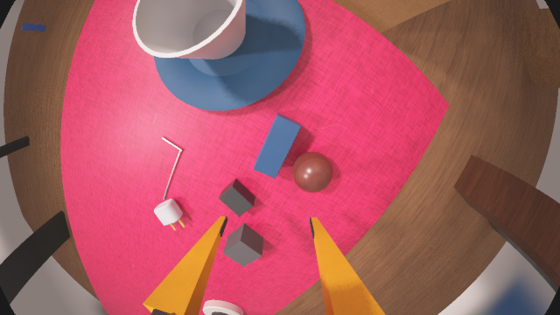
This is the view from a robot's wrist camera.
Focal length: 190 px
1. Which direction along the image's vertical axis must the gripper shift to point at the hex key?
up
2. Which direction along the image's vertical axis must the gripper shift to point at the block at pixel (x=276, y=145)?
up
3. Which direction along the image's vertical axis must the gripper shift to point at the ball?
up
